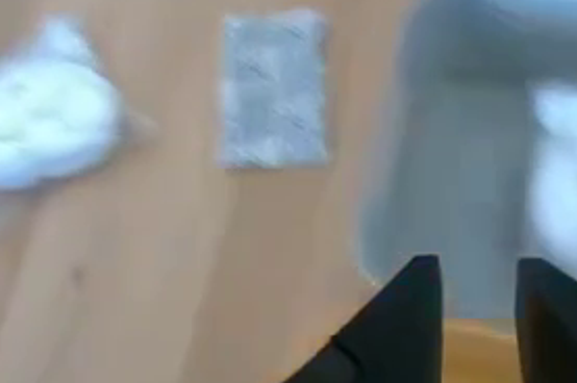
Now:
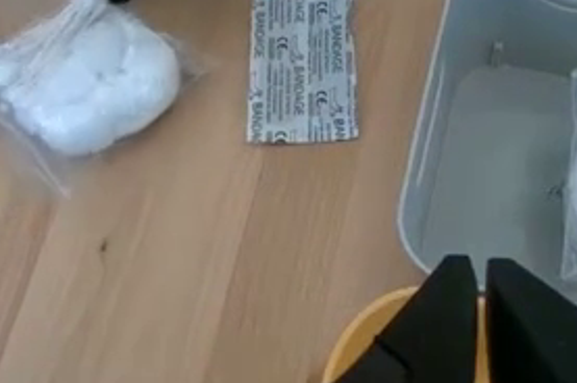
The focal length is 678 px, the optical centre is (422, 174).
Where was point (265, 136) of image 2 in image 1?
[237, 157]
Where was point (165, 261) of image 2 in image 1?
[139, 284]
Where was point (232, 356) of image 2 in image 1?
[205, 377]
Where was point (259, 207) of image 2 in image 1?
[231, 228]
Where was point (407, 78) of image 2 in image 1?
[375, 97]
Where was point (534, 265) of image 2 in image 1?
[502, 279]
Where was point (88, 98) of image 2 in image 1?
[62, 127]
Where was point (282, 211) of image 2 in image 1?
[253, 232]
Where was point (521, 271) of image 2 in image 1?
on the gripper
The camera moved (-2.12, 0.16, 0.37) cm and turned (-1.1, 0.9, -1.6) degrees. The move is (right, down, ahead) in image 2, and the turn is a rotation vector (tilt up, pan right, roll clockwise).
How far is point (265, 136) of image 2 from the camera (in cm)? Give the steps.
Same point in image 1: (237, 157)
Lens distortion: small
Corrected for the turn = (237, 157) rotated by (1.1, -0.9, 1.6) degrees = (226, 139)
Disparity in x = 226 - 265 = -39 px
Pixels from centre = 226 - 422 = -196 px
Depth = (focal length * move right - pixels from centre * move ahead) / disparity = (678 * (-2.12) - (-196) * 0.37) / (-39) = (-1437.36 - (-72.52)) / (-39) = -1364.84 / (-39) = 35.0 cm
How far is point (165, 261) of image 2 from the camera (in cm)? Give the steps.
Same point in image 1: (139, 284)
Lens distortion: small
Corrected for the turn = (139, 284) rotated by (1.1, -0.9, 1.6) degrees = (124, 263)
Disparity in x = 124 - 165 = -41 px
Pixels from centre = 124 - 422 = -298 px
Depth = (focal length * move right - pixels from centre * move ahead) / disparity = (678 * (-2.12) - (-298) * 0.37) / (-41) = (-1437.36 - (-110.26)) / (-41) = -1327.1 / (-41) = 32.4 cm
